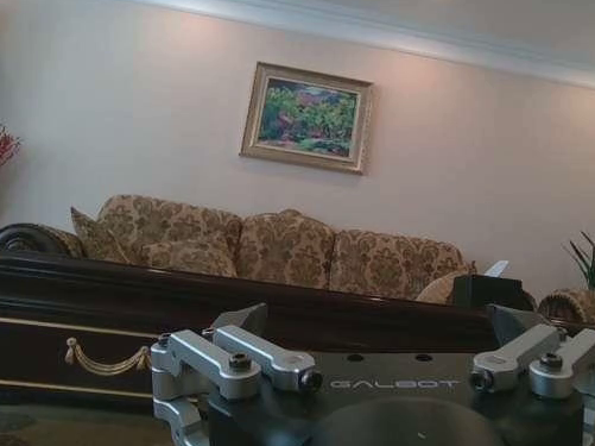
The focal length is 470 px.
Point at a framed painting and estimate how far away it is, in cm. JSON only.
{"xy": [309, 117], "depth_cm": 316.6}
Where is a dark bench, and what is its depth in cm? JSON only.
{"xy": [124, 300], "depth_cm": 74.8}
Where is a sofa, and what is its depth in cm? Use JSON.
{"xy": [278, 251], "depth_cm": 264.2}
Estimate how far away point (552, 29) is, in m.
3.277
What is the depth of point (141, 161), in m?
2.939
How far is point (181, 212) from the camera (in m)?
2.617
